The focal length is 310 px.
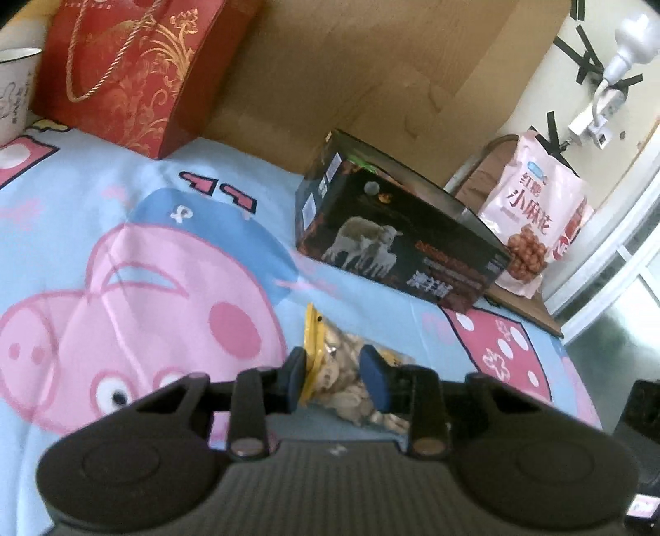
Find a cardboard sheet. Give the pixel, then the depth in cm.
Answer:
[351, 62], 29.2 cm

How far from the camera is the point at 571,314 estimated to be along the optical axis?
553mm

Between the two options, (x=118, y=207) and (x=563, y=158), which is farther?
(x=563, y=158)

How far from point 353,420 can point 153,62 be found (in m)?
0.30

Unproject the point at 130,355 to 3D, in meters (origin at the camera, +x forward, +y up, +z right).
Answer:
(0.112, -0.033, -0.093)

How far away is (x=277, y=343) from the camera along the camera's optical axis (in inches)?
6.45

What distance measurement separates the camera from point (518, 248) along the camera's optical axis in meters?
0.41

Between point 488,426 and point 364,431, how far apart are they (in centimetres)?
9.8

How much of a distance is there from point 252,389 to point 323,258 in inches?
6.42

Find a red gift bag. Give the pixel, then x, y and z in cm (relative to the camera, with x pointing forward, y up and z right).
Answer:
(132,70), at (16.8, 18.1, -17.5)

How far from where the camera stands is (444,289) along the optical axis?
279 mm

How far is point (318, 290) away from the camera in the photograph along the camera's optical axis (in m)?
0.21

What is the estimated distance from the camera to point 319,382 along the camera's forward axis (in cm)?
13.7

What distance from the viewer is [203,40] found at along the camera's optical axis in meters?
0.17

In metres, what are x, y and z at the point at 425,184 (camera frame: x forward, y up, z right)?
(0.335, 0.115, 0.103)

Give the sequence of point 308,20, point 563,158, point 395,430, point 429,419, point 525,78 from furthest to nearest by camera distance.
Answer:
1. point 563,158
2. point 525,78
3. point 308,20
4. point 395,430
5. point 429,419

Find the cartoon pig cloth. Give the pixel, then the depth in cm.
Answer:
[124,256], 14.3 cm

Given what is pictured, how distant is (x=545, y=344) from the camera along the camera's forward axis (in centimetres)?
40.4

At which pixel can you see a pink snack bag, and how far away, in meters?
(536, 215), 0.382 meters

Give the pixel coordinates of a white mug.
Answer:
[15, 91]

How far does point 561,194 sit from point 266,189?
0.44 m
